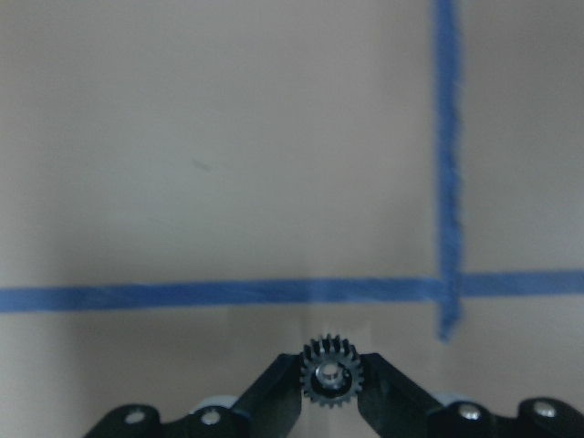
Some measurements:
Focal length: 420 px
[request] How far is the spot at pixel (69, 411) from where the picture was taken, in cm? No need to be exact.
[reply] Roughly 19 cm.
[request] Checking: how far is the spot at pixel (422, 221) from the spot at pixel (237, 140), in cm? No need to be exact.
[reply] Approximately 8 cm.
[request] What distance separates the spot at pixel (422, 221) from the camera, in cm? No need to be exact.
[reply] The depth is 18 cm.
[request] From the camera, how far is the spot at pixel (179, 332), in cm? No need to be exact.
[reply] The depth is 19 cm.
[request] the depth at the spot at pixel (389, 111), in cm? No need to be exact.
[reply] About 17 cm from the camera.
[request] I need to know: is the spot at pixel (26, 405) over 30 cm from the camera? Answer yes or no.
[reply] No.
